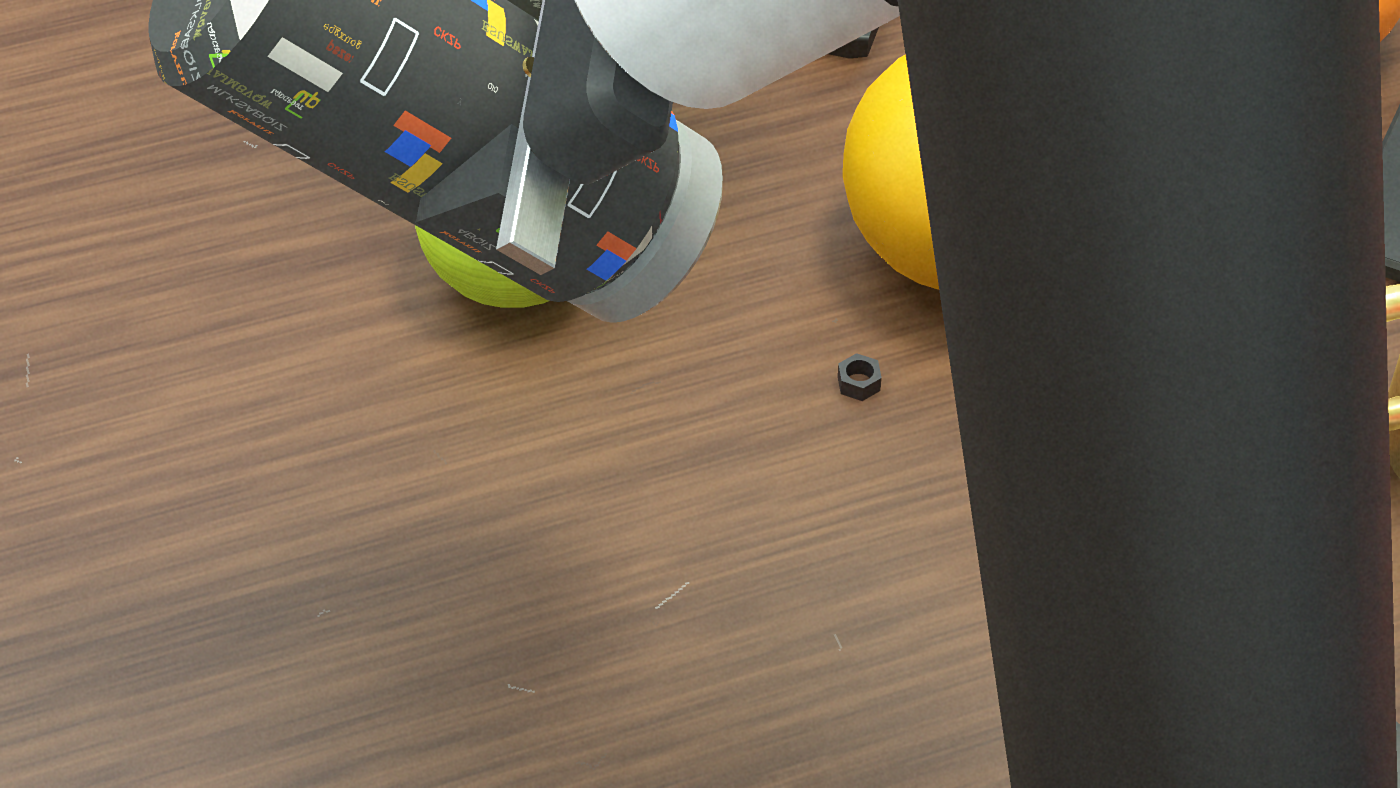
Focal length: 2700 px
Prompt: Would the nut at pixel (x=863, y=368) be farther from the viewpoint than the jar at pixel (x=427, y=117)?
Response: yes

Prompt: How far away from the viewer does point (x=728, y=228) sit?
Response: 0.909 m

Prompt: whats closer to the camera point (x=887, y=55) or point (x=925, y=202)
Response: point (x=925, y=202)

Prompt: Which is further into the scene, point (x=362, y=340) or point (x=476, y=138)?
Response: point (x=362, y=340)

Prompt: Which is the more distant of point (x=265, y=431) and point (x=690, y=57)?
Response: point (x=265, y=431)

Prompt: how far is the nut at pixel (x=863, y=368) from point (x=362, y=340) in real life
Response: 0.163 m

